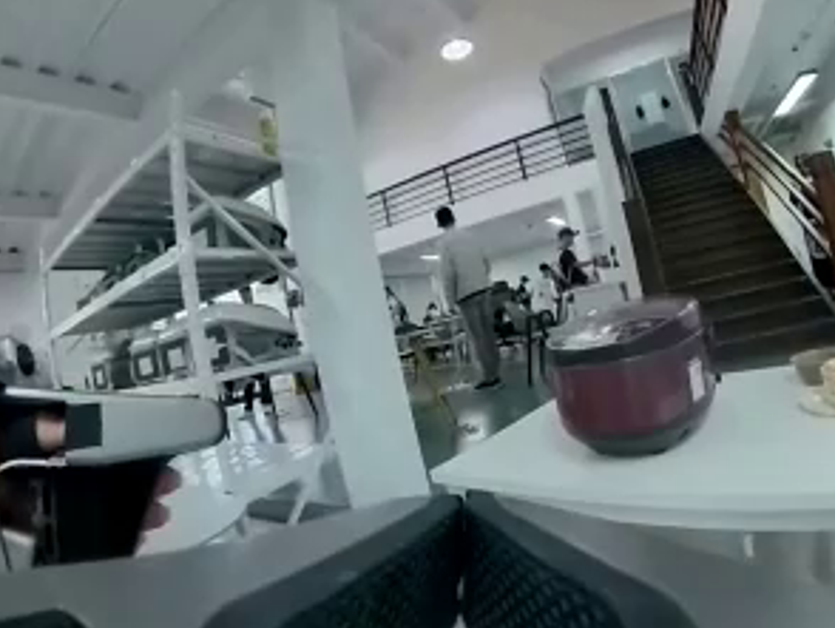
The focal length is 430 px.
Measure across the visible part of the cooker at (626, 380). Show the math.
Real size ≈ 26.0 cm
Endpoints: (554, 394), (711, 365)
Size in pixels = √((711 − 554)² + (394 − 365)²) = 160 px
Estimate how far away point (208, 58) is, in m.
1.977
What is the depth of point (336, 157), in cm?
168.1
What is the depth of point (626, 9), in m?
6.581
